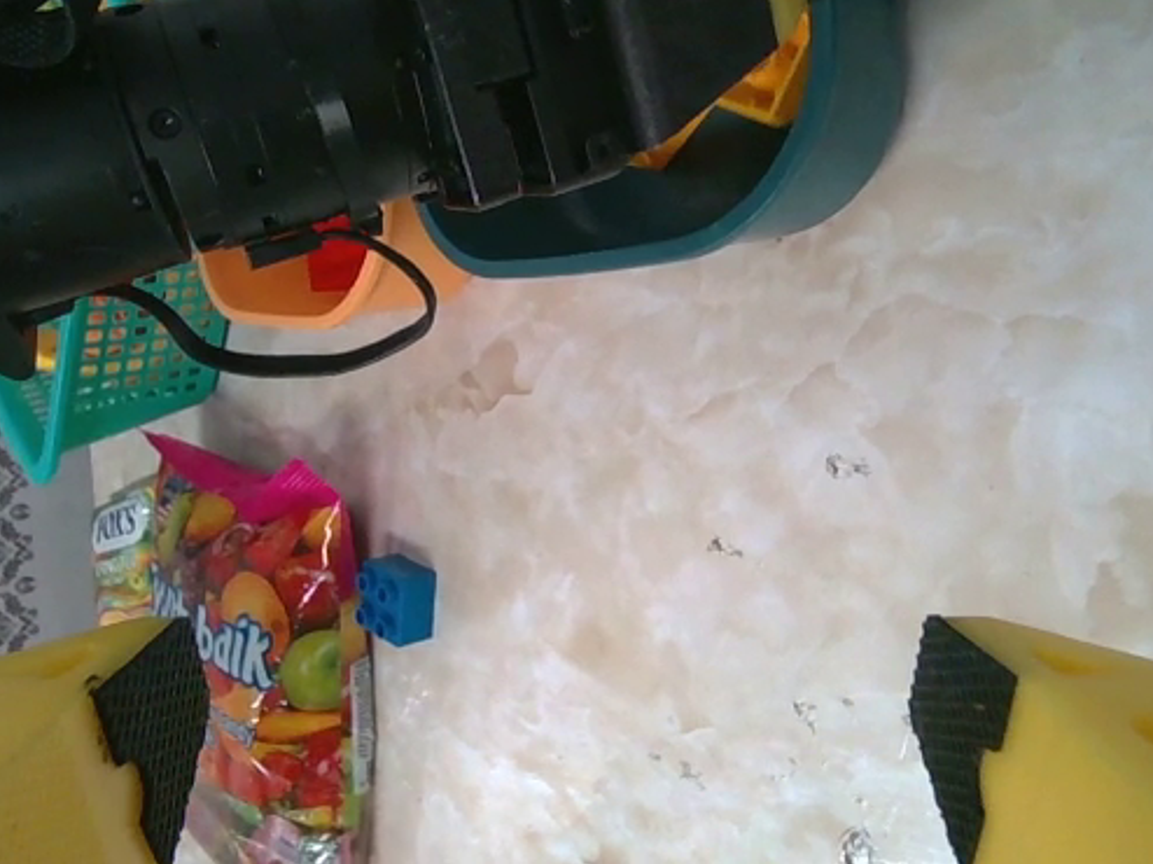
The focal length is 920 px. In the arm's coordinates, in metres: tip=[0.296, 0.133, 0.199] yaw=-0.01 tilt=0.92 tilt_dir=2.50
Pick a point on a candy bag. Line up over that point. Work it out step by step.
Candy bag: pixel (253, 657)
Spot straight below the gripper: (1119, 478)
Gap right in the image ~ -0.351 m
Gap up in the image ~ -0.112 m
Image right, in the arm's axes = (cos(yaw), sin(yaw)) = (cos(-0.01), sin(-0.01)) = (1.000, -0.010)
Image up, in the arm's axes = (-sin(yaw), cos(yaw)) = (0.010, 1.000)
Move = gap right * image right + gap up * image up = -0.351 * (1.000, -0.010) + (-0.112) * (0.010, 1.000) = (-0.352, -0.108) m
New position = tip + move = (0.296, 0.133) + (-0.352, -0.108) = (-0.056, 0.025) m
Distance to move = sqrt((-0.352)**2 + (-0.108)**2) = 0.368 m
Lined up to begin with (within 0.02 m)? 0.368 >= 0.02, so no
